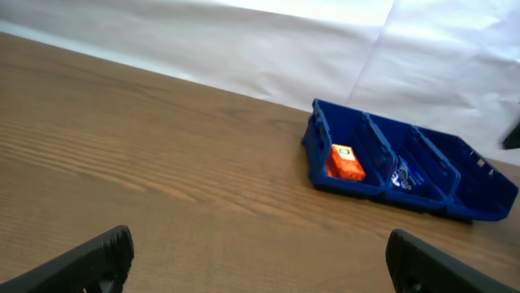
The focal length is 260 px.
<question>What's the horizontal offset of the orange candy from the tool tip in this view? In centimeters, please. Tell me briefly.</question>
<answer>Should be 11.3 centimetres right.</answer>
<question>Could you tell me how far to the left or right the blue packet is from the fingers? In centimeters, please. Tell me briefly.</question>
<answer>22.5 centimetres right or so.</answer>
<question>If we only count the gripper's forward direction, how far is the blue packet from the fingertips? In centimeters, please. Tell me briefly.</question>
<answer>29.5 centimetres along the approach axis.</answer>
